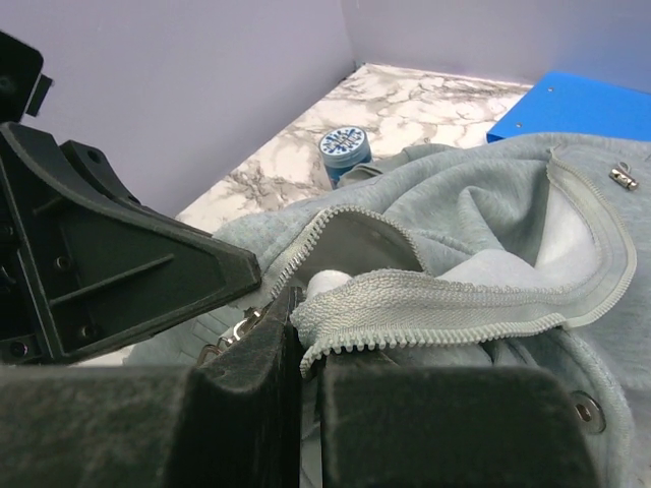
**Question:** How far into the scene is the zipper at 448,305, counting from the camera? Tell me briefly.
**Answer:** Its depth is about 10.6 centimeters.

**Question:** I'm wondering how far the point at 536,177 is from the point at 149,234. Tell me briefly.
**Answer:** Straight line: 30.6 centimeters.

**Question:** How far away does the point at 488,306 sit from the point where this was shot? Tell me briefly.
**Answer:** About 11.7 centimeters from the camera.

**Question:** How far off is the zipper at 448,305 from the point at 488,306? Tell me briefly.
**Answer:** It's about 1.9 centimeters.

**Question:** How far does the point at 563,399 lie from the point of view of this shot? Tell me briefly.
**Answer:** About 3.2 centimeters.

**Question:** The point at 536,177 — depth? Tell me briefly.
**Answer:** Around 33.1 centimeters.

